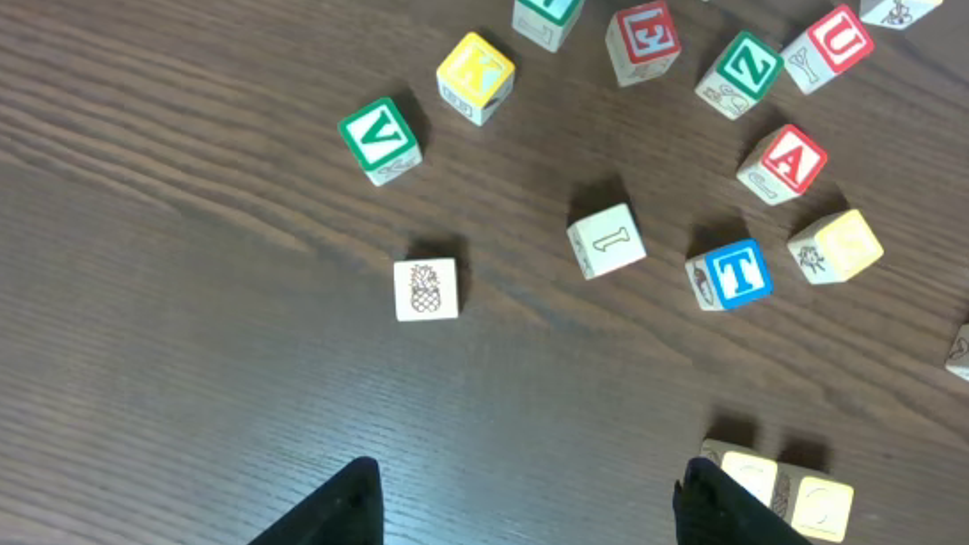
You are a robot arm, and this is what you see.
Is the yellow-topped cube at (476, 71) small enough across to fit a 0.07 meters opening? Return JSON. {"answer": true}
